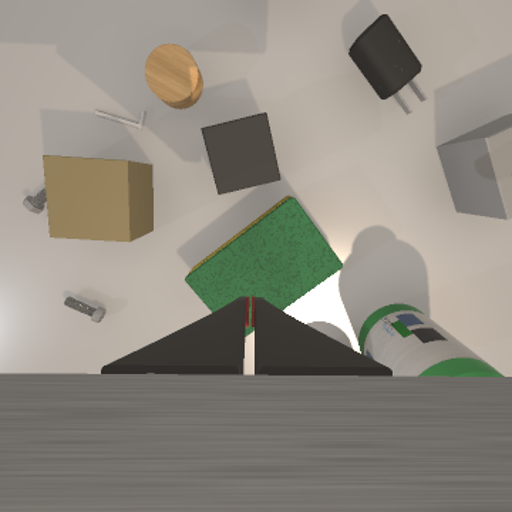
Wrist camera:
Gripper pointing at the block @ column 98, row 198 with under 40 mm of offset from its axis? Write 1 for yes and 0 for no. 0
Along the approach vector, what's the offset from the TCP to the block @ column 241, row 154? about 66 mm
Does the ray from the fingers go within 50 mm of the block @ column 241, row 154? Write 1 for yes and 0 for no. 0
